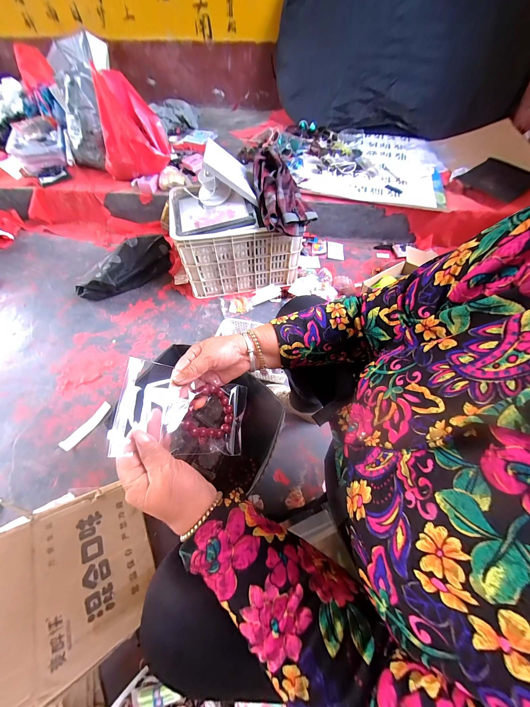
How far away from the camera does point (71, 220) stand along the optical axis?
1.405 m

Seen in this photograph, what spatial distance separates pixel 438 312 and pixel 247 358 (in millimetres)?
231

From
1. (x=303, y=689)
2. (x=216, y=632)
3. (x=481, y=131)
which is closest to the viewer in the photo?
(x=303, y=689)

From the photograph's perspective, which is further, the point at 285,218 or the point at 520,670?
the point at 285,218

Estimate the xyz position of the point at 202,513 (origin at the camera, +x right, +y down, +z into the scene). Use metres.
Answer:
(-0.061, 0.157, 0.232)

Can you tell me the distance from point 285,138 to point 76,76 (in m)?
1.089

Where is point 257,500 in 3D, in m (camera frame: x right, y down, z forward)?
(-0.021, 0.420, 0.673)

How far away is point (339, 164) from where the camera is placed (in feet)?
4.118

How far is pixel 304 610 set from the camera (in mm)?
204

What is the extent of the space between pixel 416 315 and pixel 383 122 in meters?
1.976

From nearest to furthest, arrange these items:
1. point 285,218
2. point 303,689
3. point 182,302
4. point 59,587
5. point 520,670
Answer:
point 520,670 < point 303,689 < point 59,587 < point 285,218 < point 182,302

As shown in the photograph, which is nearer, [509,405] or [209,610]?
[509,405]

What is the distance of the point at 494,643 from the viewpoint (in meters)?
0.129

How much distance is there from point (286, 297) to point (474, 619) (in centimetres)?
102.8

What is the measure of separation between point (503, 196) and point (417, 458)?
169.1 cm

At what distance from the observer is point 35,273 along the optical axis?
3.989ft

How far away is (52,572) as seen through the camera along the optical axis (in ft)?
1.483

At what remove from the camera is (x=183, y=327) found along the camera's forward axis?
1004 millimetres

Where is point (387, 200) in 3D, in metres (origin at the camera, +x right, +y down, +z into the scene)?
(0.609, -0.764, 1.173)

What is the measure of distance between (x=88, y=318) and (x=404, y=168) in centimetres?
179.7

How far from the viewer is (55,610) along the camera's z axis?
42.6 centimetres

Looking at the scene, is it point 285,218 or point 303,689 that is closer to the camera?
point 303,689

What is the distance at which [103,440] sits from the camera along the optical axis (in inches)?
31.35
